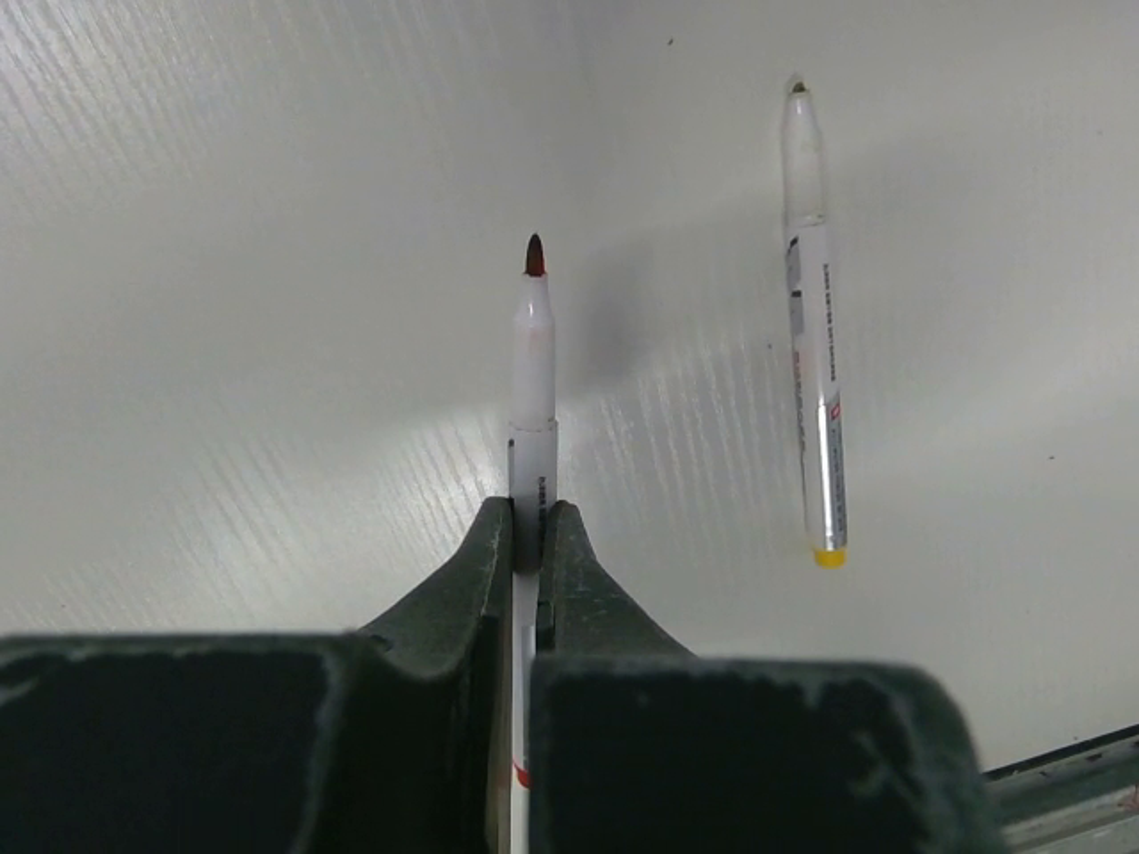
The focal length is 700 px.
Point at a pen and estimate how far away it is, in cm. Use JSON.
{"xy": [805, 212], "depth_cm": 16.5}
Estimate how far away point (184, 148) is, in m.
0.145
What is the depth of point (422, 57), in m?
0.144
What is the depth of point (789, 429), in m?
0.192
